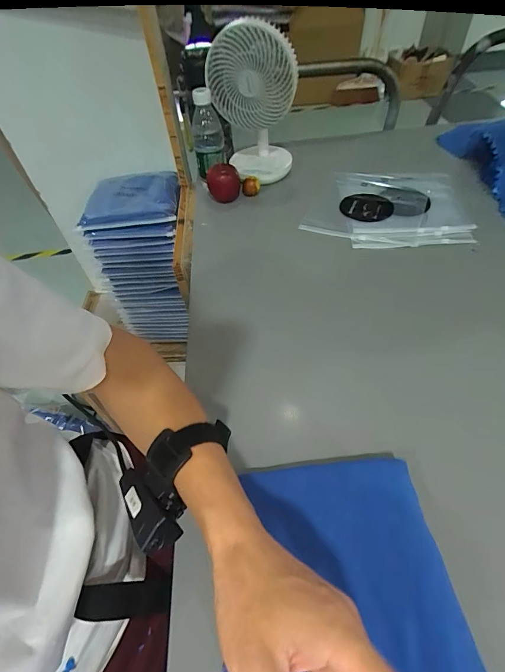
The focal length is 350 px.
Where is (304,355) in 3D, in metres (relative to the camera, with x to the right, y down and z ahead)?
(0.084, 0.031, 0.554)

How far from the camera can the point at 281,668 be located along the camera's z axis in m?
0.183

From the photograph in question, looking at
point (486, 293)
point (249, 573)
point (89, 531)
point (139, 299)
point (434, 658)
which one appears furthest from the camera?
point (139, 299)

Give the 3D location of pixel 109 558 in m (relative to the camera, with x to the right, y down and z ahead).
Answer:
(-0.156, 0.242, 0.375)

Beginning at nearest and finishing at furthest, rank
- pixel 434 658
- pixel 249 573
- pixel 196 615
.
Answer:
pixel 249 573 < pixel 434 658 < pixel 196 615

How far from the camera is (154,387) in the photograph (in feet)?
1.009

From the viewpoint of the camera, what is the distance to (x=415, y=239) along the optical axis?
57.7cm

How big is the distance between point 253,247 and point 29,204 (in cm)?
57.0

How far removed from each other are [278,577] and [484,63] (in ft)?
8.622

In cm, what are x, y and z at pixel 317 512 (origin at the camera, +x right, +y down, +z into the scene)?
(6.2, 16.9, 33.0)

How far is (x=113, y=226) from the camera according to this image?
2.099 ft

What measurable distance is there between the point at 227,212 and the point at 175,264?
0.156 metres

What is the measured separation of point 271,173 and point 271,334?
0.352 metres

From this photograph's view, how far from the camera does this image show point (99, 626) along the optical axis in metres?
0.355

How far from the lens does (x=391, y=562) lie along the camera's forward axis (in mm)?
297

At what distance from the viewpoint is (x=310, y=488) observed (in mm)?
342

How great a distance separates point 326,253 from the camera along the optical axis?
23.61 inches

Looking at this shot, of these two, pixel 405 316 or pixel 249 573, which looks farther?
pixel 405 316

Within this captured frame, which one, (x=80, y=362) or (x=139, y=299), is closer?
(x=80, y=362)

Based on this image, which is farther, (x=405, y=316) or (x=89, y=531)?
(x=405, y=316)

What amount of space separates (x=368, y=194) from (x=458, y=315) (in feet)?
0.986

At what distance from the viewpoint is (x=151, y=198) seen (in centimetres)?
66.8

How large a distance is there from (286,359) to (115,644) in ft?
1.353
